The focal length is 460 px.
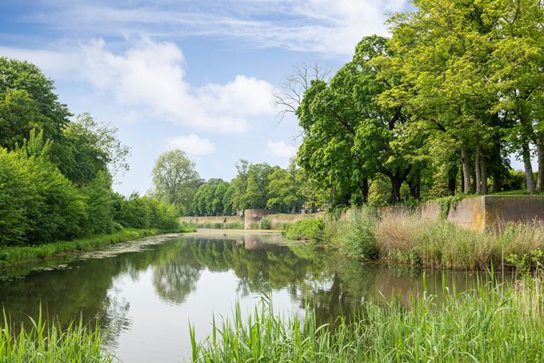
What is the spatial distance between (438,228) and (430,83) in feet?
24.5

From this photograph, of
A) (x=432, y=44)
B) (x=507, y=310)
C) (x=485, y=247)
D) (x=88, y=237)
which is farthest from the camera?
(x=88, y=237)

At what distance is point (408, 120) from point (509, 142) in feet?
21.1

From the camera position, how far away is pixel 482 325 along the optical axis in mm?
4678

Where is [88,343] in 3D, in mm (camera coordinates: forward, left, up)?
(4875, 1933, -1708)

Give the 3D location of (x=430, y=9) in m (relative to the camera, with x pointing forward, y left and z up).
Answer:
(22.08, -7.60, 8.20)

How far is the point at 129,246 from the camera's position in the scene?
99.8ft

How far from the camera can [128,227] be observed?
44.2 metres

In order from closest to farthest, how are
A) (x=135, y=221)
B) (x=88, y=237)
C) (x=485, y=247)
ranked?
1. (x=485, y=247)
2. (x=88, y=237)
3. (x=135, y=221)

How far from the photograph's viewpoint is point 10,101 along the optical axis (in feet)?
81.2

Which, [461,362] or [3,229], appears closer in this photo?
[461,362]

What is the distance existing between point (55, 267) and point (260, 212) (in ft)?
184

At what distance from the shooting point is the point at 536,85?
19.8 m

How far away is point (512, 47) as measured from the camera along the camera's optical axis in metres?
18.5

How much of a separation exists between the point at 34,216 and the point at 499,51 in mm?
20817

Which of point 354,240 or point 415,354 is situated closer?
point 415,354

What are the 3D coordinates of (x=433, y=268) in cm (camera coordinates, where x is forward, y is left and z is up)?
(1594, -557, -302)

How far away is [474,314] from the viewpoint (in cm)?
515

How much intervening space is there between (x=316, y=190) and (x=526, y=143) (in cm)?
1646

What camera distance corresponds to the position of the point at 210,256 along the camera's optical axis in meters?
25.1

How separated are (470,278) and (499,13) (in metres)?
13.1

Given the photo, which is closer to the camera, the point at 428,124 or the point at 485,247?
the point at 485,247

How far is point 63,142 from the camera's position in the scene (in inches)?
1163
